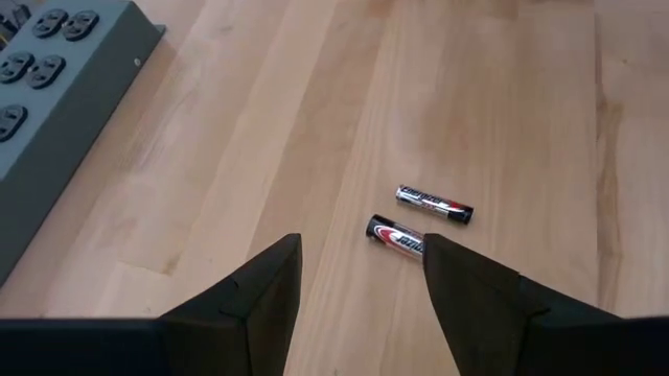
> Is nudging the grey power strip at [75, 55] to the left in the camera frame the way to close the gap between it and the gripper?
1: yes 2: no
2
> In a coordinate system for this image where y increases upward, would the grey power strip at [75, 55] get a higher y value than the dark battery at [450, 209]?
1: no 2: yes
2
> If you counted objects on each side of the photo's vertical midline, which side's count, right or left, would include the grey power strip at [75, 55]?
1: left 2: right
1
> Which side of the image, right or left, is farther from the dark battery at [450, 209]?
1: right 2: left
2
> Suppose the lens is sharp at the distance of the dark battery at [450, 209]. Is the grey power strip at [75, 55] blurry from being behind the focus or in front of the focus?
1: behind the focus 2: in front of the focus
1
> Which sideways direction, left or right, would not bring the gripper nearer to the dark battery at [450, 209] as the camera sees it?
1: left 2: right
1
